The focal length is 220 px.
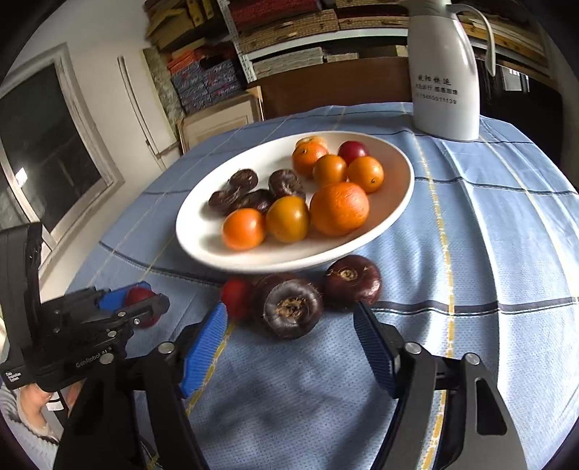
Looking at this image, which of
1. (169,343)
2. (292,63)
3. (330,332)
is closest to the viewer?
(169,343)

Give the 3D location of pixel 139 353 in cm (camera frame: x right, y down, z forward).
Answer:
(-14.0, 9.9, 15.4)

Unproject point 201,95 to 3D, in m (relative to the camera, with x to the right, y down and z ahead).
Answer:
(-0.607, -1.017, 1.167)

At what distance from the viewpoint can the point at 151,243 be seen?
0.28 m

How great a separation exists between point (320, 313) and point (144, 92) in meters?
1.64

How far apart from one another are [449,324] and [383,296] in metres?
0.05

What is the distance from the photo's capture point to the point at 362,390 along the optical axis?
0.337 ft

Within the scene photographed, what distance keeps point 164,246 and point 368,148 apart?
29.4cm

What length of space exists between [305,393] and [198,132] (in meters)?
1.50

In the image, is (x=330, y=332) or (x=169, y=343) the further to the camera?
(x=330, y=332)

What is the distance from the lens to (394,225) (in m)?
0.18

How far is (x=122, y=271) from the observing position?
0.838 feet

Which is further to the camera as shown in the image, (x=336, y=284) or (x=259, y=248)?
(x=259, y=248)

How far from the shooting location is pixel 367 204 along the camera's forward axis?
159mm

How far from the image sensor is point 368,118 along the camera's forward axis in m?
0.42

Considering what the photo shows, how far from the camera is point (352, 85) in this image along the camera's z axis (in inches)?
34.39

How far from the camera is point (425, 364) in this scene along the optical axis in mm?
60
